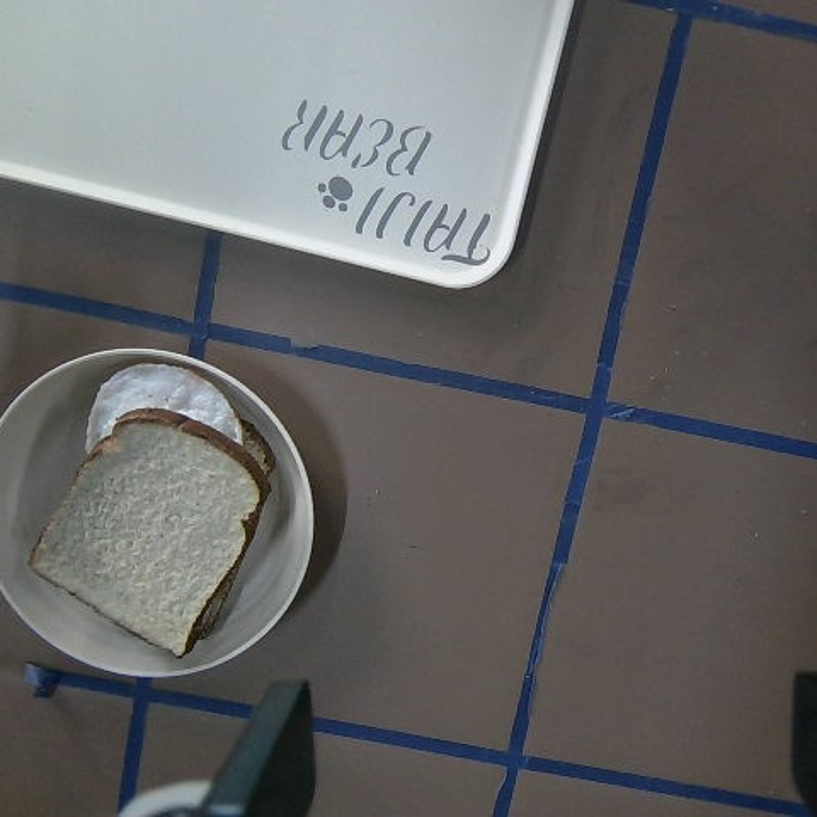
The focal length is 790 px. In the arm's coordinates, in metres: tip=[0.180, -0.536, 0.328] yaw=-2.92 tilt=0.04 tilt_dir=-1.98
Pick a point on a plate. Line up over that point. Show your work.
Plate: at (33, 455)
Where the gripper would land: (497, 460)
Error right in the picture ≈ -0.283 m
Error up in the picture ≈ 0.012 m
Picture right, in the arm's axes = (cos(yaw), sin(yaw)) = (cos(-2.92), sin(-2.92)) = (-0.976, -0.220)
Picture up, in the arm's axes = (-sin(yaw), cos(yaw)) = (0.220, -0.976)
Move = error right × picture right + error up × picture up = -0.283 × (-0.976, -0.220) + 0.012 × (0.220, -0.976) = (0.279, 0.051) m
Target = tip + move = (0.180, -0.536) + (0.279, 0.051) = (0.459, -0.485) m
Length of the move = √(0.279² + 0.051²) = 0.284 m
Lined up before the move (within 0.02 m)? 0.284 ≥ 0.02, so no
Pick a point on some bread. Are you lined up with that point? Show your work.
Bread: at (150, 531)
Where the gripper would land: (497, 460)
Error right in the picture ≈ -0.203 m
Error up in the picture ≈ -0.031 m
Picture right, in the arm's axes = (cos(yaw), sin(yaw)) = (cos(-2.92), sin(-2.92)) = (-0.976, -0.220)
Picture up, in the arm's axes = (-sin(yaw), cos(yaw)) = (0.220, -0.976)
Move = error right × picture right + error up × picture up = -0.203 × (-0.976, -0.220) + (-0.031) × (0.220, -0.976) = (0.191, 0.075) m
Target = tip + move = (0.180, -0.536) + (0.191, 0.075) = (0.371, -0.461) m
Length of the move = √(0.191² + 0.075²) = 0.205 m
Lined up (within 0.02 m)? 0.205 ≥ 0.02, so no
